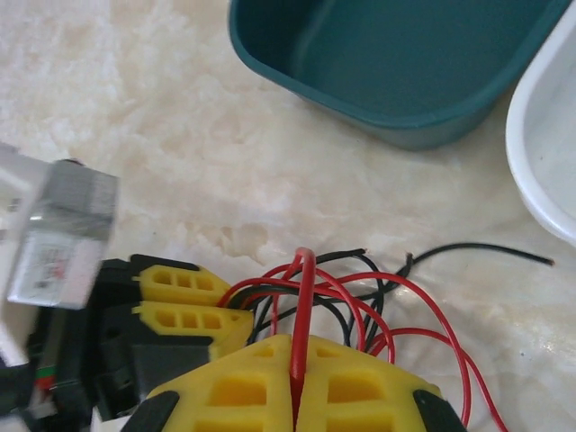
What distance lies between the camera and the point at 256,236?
0.250m

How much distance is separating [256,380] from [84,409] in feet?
0.362

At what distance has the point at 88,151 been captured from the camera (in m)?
0.348

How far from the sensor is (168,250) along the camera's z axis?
28.2cm

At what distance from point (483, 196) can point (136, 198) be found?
0.872 ft

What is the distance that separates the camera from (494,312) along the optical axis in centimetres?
18.2

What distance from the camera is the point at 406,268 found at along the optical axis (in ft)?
0.661

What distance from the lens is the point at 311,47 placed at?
252 mm

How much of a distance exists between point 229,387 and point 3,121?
517 millimetres

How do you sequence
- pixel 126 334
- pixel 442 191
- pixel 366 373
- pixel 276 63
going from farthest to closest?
pixel 276 63
pixel 442 191
pixel 126 334
pixel 366 373

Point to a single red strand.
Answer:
[303,301]

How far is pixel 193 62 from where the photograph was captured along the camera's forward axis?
1.007 ft

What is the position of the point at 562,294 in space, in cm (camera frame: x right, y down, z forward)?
(13.4, 3.7, 17.1)

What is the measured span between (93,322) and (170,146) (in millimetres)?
184

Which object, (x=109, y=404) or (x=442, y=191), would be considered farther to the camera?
(x=442, y=191)

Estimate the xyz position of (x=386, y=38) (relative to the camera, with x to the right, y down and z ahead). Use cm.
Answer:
(6.4, -11.9, 23.0)

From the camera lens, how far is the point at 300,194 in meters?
0.241

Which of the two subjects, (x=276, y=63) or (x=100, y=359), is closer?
(x=100, y=359)
